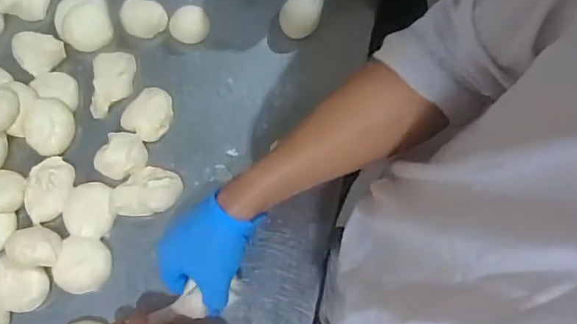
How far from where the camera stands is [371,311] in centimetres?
34.6

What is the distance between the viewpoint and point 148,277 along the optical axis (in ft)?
1.711

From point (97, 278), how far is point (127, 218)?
7.5cm

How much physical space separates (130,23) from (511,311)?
520mm

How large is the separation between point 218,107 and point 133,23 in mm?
154

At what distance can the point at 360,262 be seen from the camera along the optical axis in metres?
0.386

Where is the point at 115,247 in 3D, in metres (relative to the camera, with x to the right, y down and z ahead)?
(-0.192, 0.095, 0.529)

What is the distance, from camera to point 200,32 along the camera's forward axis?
24.08 inches

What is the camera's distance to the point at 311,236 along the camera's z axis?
1.824 feet

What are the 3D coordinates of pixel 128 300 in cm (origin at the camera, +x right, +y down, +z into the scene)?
(-17.2, 15.0, 51.5)

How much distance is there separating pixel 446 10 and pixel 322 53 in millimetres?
250

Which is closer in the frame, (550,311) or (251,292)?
(550,311)

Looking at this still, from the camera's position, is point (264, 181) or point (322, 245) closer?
point (264, 181)

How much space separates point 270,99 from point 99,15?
23.9 centimetres

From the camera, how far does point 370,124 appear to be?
1.354 ft

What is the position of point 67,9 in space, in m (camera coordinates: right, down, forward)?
(-0.273, -0.191, 0.579)

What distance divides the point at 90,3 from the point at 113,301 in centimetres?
36.8

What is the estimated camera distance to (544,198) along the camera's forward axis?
0.794 ft

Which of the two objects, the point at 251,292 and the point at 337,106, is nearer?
the point at 337,106

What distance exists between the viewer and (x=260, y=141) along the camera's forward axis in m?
0.587

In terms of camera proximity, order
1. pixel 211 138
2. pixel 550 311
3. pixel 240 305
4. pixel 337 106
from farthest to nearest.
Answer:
1. pixel 211 138
2. pixel 240 305
3. pixel 337 106
4. pixel 550 311

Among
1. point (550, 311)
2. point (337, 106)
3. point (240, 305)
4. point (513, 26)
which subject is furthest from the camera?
point (240, 305)

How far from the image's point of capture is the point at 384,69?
41.2cm
